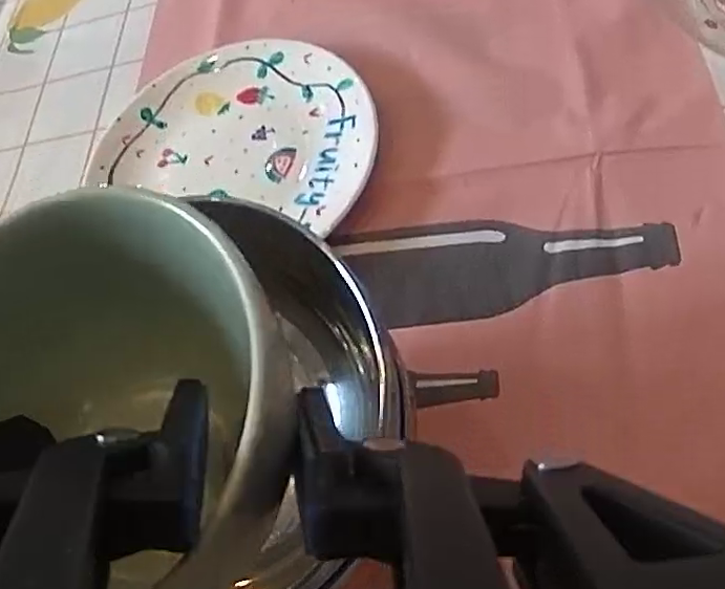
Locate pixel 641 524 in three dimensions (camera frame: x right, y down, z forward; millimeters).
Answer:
(31, 25, 80)

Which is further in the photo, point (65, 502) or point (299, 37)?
point (299, 37)

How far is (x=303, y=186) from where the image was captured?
1.085 ft

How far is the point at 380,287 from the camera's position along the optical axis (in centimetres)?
30.6

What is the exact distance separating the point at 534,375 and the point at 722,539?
0.666 ft

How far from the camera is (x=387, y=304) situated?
0.302 metres

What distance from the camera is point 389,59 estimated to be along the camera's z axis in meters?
0.360

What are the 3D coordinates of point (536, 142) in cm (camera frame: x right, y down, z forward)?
(7.3, -6.2, 31.8)

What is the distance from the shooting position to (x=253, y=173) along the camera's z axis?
0.339m

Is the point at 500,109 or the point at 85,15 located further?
the point at 85,15

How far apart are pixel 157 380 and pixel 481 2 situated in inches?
10.85

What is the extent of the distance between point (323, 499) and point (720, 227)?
240mm

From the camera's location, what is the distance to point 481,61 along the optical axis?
345 mm

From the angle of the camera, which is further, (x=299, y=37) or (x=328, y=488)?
(x=299, y=37)

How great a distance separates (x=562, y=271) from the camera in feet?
0.950

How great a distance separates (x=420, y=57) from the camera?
1.164ft

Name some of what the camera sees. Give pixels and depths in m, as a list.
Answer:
- fruit-painted plate (237, 138): 0.353 m
- pink runner (523, 102): 0.329 m
